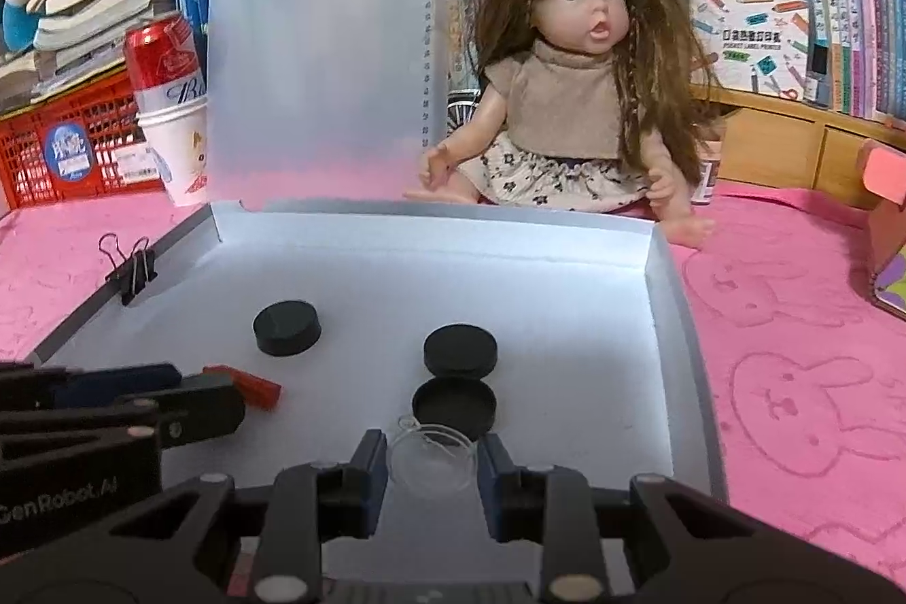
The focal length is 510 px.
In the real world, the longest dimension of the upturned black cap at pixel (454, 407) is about 0.035 meters.
